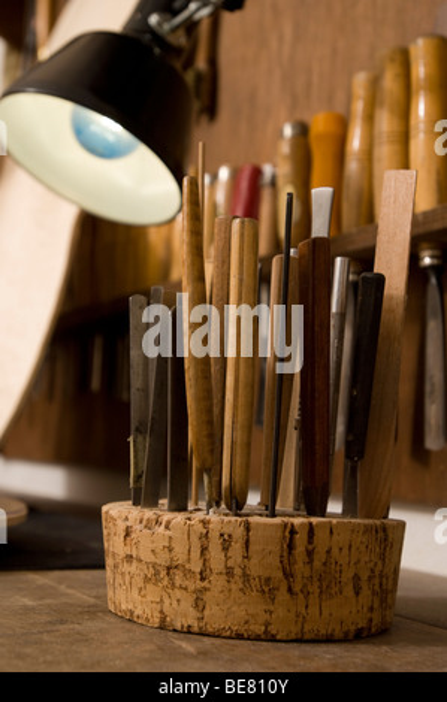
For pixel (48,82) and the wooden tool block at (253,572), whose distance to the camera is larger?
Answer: pixel (48,82)
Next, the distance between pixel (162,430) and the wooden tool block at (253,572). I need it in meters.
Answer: 0.10
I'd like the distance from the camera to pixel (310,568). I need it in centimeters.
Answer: 65
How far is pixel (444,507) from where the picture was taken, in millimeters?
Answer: 973
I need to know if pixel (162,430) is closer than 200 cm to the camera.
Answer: yes
